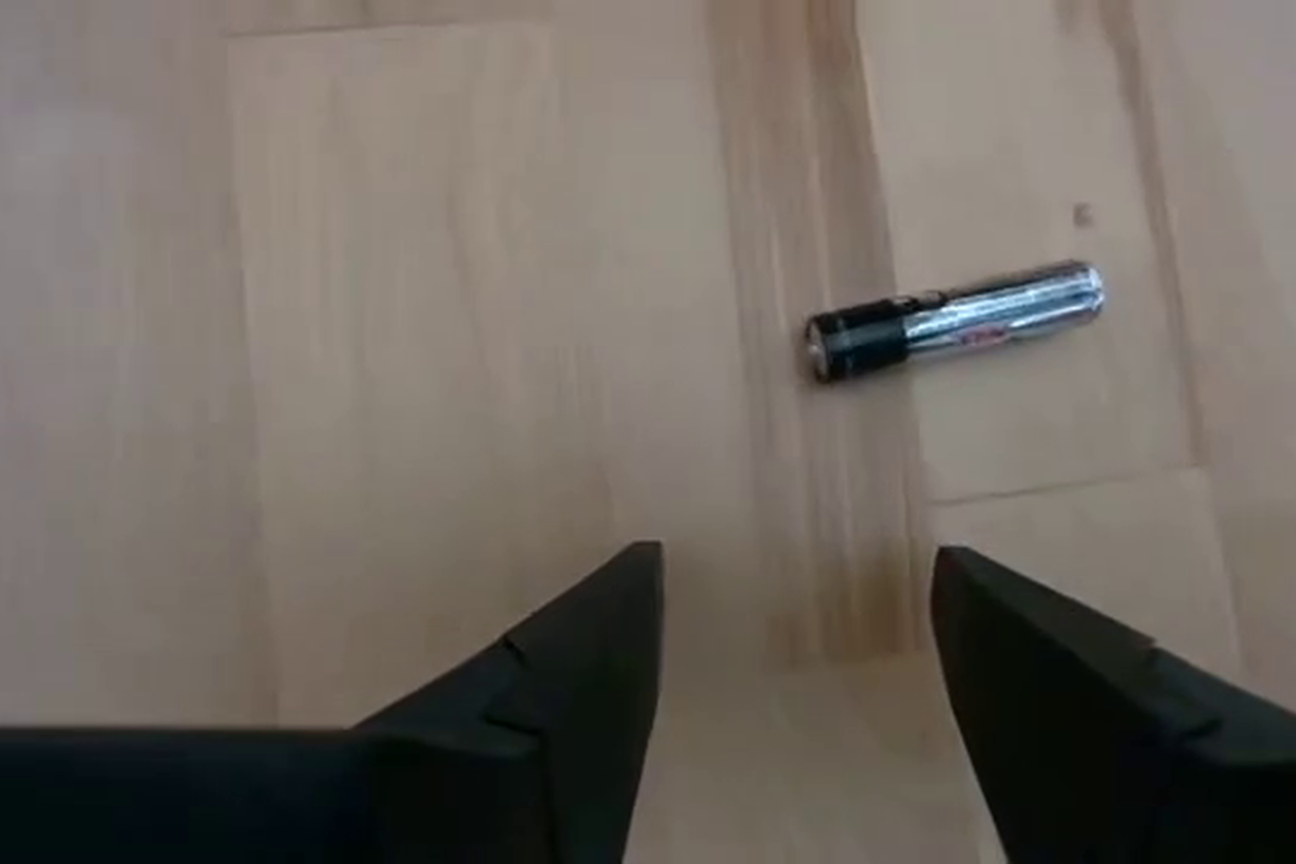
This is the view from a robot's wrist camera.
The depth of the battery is 11.1 centimeters.
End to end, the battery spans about 4.7 centimeters.
